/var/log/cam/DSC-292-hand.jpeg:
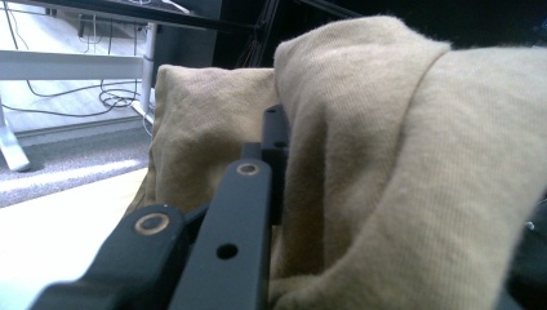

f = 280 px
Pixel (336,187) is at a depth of 67 mm.
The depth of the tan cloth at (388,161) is 58 mm.
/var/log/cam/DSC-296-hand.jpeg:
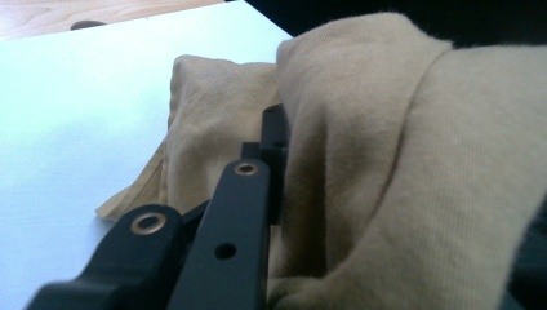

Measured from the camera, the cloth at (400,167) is 55 mm away.
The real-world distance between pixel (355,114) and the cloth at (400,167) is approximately 15 mm.
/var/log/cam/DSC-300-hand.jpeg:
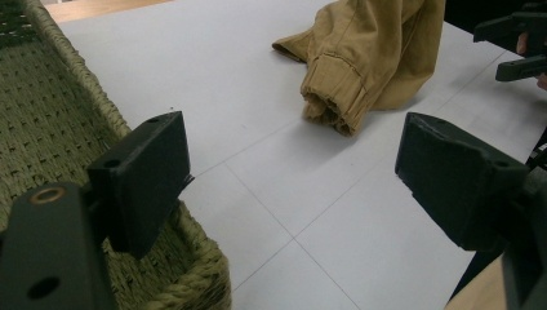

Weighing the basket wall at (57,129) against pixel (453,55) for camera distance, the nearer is the basket wall at (57,129).
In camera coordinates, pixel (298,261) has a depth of 207 mm.
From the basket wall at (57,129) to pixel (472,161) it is 298 mm.
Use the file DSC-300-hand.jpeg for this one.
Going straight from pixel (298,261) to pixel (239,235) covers 48 mm.
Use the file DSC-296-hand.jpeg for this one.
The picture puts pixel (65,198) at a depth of 181 mm.
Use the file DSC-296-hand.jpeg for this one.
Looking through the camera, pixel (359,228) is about 60 mm away.
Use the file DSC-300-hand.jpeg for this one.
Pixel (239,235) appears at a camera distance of 211 mm.
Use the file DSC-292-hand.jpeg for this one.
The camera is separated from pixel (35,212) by 390 mm.
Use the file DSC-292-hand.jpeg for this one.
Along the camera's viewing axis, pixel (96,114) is 1816 mm out.
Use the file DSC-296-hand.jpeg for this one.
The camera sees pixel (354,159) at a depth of 63 mm.
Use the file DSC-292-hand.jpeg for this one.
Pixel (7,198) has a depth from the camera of 1147 mm.
